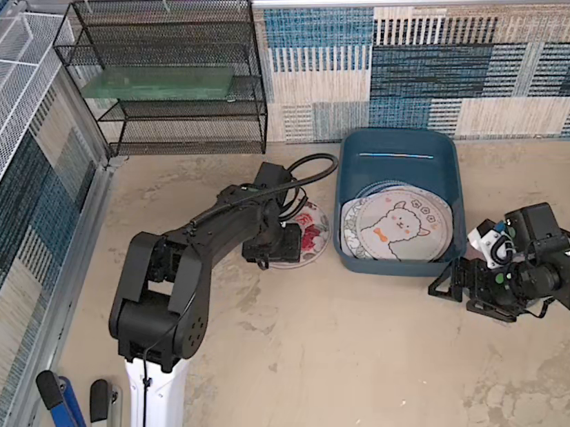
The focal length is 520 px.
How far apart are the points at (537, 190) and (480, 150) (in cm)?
16.2
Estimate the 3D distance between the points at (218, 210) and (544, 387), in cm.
61.6
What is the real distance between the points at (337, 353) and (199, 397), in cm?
24.3
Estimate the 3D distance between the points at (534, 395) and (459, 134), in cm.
62.4
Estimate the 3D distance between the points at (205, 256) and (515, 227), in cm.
42.9
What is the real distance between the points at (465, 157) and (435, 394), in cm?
56.1
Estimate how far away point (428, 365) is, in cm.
90.3
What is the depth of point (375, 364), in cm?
90.8
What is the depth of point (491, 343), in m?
0.926
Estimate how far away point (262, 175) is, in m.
0.865
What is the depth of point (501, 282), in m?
0.757
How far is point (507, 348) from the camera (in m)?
0.919
